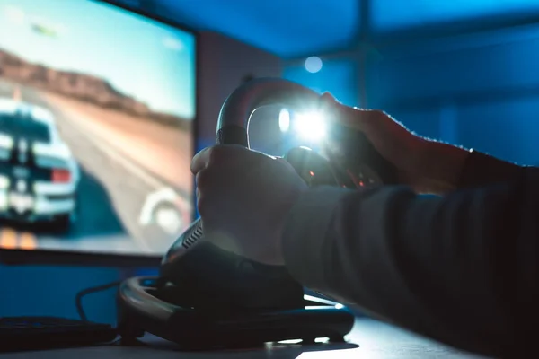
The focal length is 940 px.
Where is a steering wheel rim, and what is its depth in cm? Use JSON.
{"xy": [257, 100], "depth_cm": 91.6}
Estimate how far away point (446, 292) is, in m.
0.678
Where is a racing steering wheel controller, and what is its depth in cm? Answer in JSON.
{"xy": [236, 281], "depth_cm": 105.0}
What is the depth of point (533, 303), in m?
0.655
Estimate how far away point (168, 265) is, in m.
1.097
